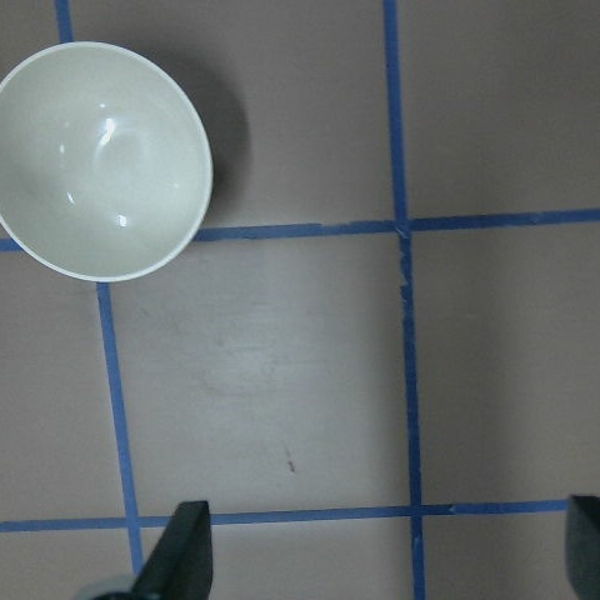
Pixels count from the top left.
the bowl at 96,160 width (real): 15.4 centimetres
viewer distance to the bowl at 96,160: 44.1 centimetres
